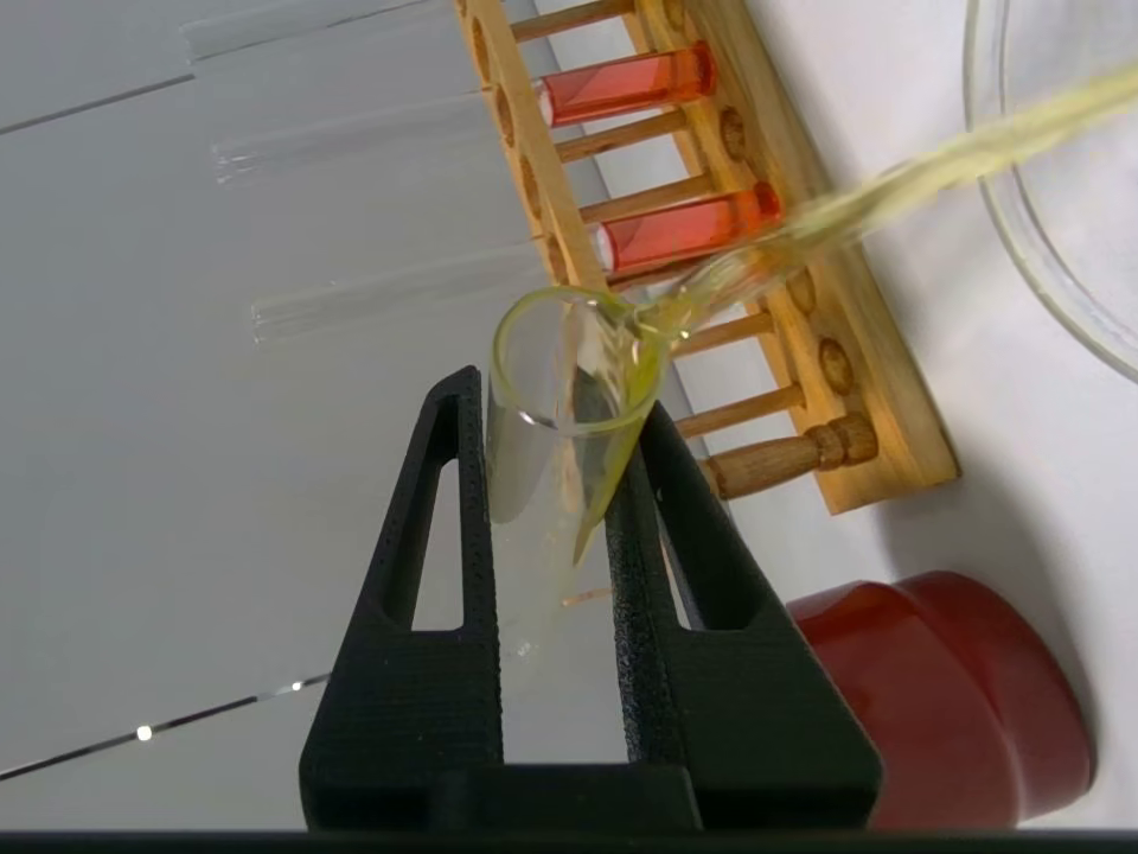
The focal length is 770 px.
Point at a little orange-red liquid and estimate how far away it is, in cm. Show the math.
Location: (632, 84)
Edges: (540, 104), (712, 67)
Apparent span = √((712 - 540)² + (104 - 67)²) = 176 px
Actual span ≈ 6.3 cm
Depth = focal length × actual span / apparent span = 770 × 6.3 / 176 = 27.6 cm
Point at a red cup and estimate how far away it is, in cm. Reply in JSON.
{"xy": [938, 662], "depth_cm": 20.2}
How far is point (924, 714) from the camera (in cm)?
19.7
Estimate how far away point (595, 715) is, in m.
0.41
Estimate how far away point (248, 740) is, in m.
0.42
